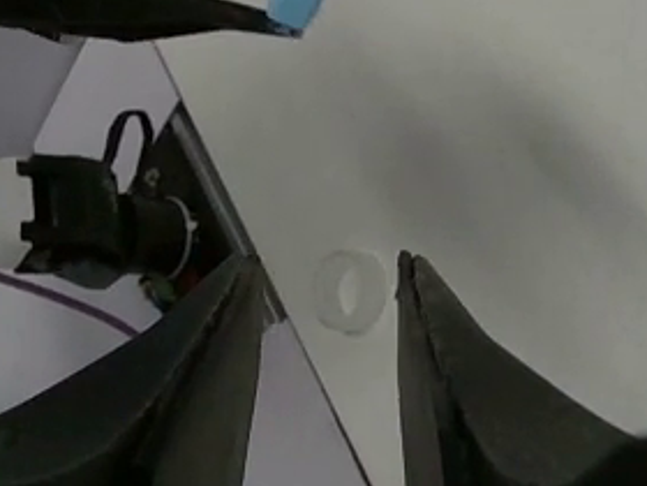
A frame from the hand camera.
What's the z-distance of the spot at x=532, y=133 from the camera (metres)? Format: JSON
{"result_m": 0.495}
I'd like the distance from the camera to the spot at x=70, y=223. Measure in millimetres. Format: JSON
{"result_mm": 631}
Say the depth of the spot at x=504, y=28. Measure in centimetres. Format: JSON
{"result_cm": 51.4}
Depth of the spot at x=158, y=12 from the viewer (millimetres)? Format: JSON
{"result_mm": 281}
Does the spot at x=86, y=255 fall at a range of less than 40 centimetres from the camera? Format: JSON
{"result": false}
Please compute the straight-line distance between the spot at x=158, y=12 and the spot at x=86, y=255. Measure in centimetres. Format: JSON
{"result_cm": 38.5}
